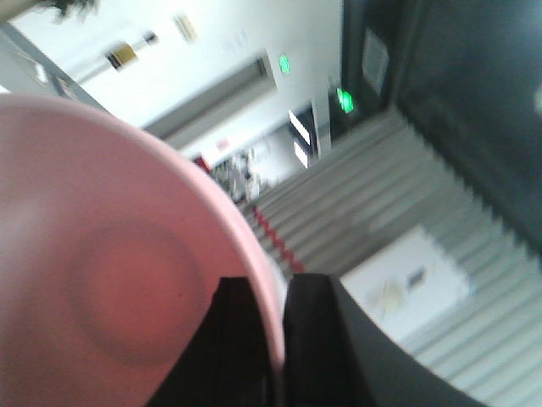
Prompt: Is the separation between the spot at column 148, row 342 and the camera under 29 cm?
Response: Yes

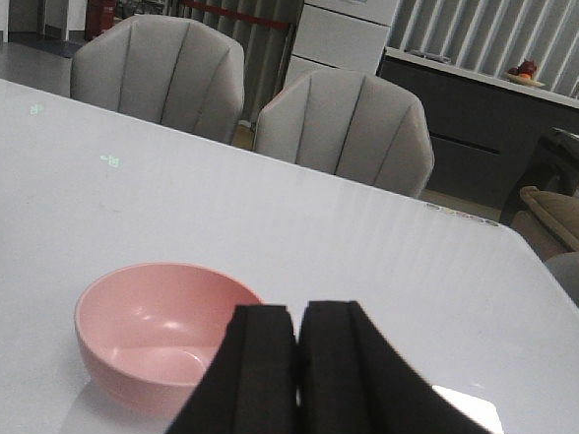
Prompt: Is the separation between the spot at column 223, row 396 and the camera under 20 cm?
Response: Yes

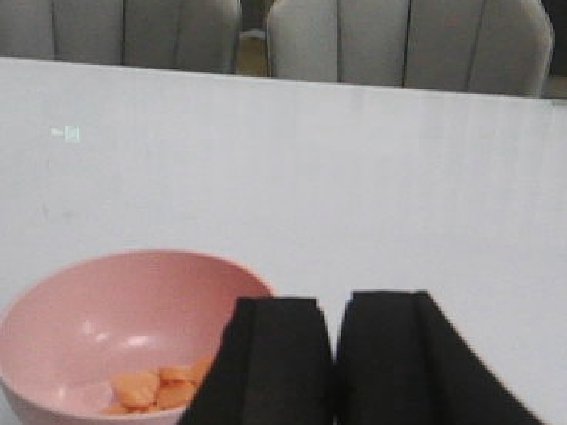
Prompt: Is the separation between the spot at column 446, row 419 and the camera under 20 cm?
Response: Yes

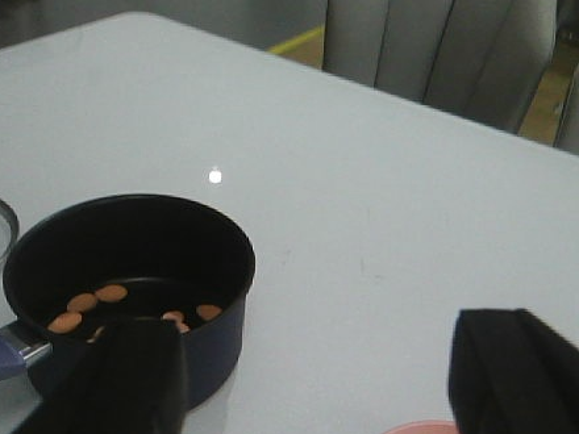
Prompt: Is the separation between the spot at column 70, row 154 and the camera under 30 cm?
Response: No

